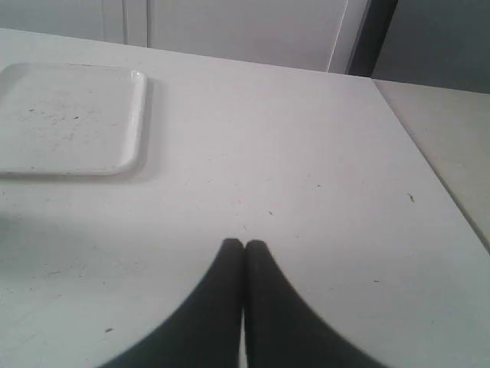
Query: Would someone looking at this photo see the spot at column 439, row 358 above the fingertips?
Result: no
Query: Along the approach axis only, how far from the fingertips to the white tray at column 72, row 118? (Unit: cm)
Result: 36.7 cm
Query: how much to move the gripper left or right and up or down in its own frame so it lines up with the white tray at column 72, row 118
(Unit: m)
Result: 0.209 m to the left, 0.036 m down
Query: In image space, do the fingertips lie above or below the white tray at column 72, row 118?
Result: below
